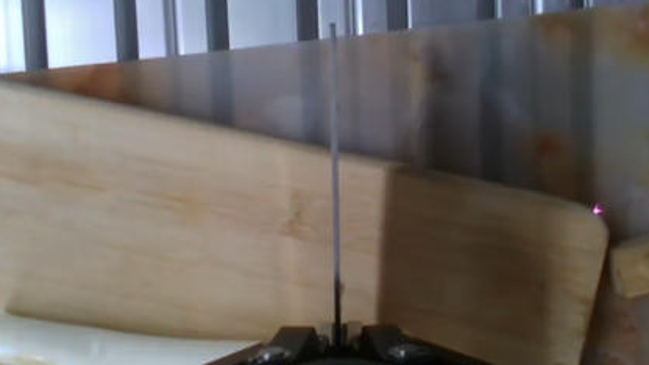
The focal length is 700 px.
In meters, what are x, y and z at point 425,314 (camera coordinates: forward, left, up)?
(0.300, -0.043, -0.056)

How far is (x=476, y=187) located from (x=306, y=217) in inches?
2.86

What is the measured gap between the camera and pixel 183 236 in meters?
0.30

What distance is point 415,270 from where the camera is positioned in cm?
29.8

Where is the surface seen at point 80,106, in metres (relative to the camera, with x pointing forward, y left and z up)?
(0.297, 0.101, 0.032)

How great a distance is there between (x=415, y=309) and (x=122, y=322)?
0.12m

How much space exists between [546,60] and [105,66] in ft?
0.64

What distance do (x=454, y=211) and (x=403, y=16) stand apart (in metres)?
0.09

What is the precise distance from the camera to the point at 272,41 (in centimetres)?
30.8

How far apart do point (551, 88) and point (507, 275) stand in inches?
3.31

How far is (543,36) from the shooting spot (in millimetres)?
303

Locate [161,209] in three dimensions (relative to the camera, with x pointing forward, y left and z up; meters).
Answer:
(0.300, 0.068, -0.011)

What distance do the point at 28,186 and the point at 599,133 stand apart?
9.67 inches

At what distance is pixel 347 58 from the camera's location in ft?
1.01

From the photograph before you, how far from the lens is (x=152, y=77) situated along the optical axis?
1.019ft

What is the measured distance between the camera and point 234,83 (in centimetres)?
31.0

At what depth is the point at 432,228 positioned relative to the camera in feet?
0.97

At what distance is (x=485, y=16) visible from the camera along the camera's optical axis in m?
0.30
